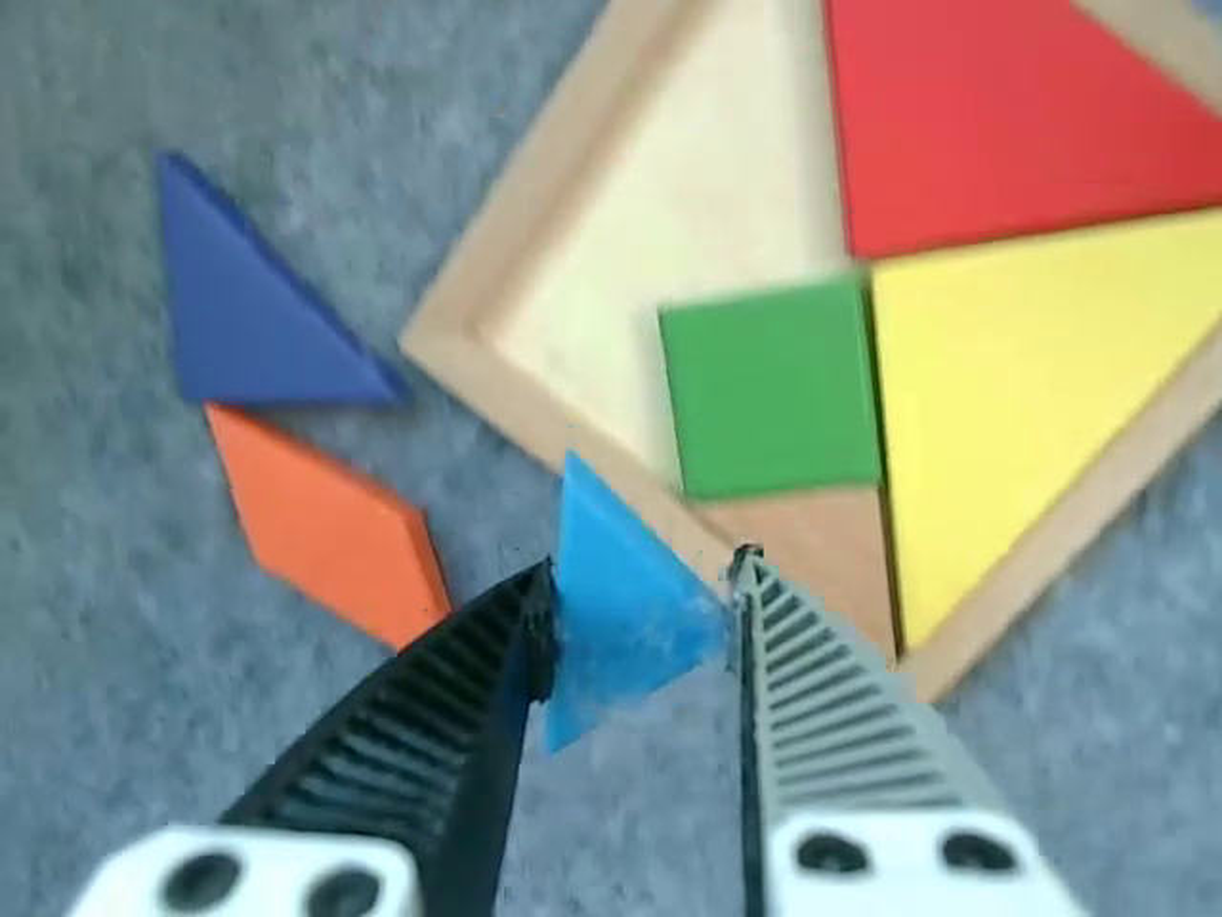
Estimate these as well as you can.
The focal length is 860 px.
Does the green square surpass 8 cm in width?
No.
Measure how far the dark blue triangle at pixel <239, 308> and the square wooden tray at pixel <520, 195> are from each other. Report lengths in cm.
6.1
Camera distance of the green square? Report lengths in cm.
15.3
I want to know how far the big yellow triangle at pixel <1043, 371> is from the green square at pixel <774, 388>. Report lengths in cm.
4.4
